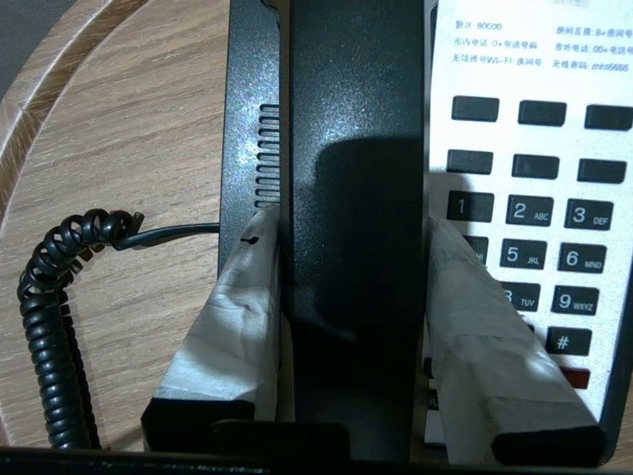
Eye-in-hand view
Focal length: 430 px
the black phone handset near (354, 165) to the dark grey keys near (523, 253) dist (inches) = 2.9
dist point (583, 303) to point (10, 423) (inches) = 9.7
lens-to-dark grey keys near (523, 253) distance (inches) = 5.7
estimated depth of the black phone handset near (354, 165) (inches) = 4.5
